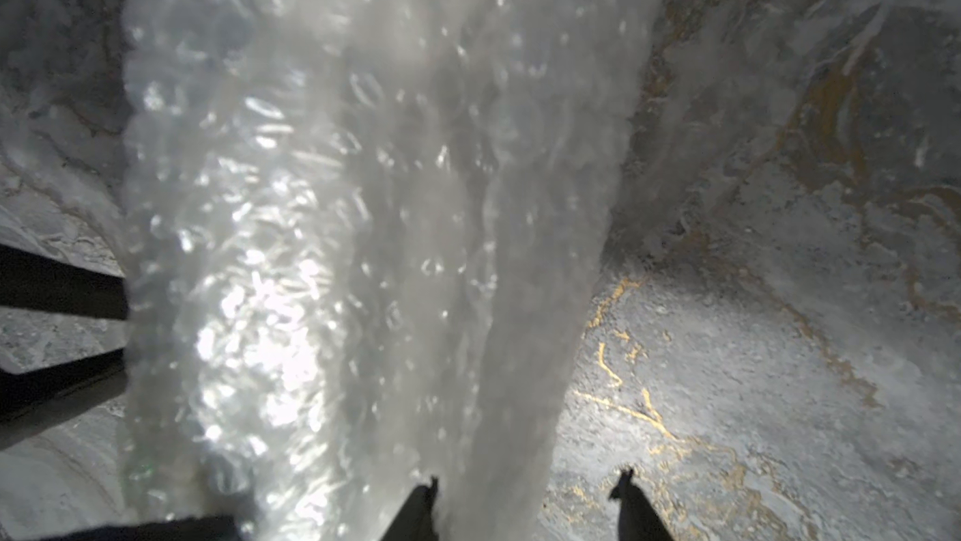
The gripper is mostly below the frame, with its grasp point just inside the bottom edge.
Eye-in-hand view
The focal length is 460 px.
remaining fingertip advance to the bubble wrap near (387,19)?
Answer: Around 0.019 meters
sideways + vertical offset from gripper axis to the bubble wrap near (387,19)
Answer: Left 0.024 meters; up 0.087 meters
